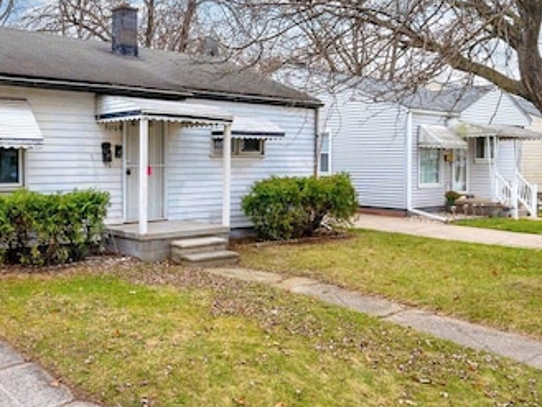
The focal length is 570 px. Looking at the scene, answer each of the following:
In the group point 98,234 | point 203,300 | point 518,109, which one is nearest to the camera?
point 203,300

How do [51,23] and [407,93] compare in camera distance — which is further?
[51,23]

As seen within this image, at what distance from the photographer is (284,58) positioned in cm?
655

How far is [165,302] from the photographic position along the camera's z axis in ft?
21.4

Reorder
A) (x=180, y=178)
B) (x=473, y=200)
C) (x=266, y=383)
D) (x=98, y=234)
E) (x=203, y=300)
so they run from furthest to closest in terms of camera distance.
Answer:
(x=473, y=200), (x=180, y=178), (x=98, y=234), (x=203, y=300), (x=266, y=383)

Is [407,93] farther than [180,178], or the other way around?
[180,178]

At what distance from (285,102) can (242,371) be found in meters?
8.82

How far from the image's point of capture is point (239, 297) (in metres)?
6.95

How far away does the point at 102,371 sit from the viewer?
4455 mm

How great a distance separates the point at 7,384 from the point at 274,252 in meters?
6.64

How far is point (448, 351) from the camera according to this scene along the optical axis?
5.48m

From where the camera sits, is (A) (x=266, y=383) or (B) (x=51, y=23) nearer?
(A) (x=266, y=383)

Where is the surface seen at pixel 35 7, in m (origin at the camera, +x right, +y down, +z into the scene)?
(-10.44, -8.70, 23.88)

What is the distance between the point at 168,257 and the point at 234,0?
15.4 ft

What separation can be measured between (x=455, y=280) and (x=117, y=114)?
5684 millimetres

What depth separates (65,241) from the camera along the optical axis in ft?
27.7

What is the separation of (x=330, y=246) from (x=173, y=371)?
23.2 feet

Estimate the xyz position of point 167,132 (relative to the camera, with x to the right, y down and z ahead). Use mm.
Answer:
(-1980, -1345, 10683)

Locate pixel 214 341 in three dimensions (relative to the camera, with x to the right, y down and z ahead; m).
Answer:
(-0.52, 1.25, 5.23)

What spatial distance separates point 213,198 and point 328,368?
23.6ft

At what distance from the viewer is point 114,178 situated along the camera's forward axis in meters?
9.99

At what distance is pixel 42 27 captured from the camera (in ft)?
77.1

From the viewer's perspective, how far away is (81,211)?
834cm
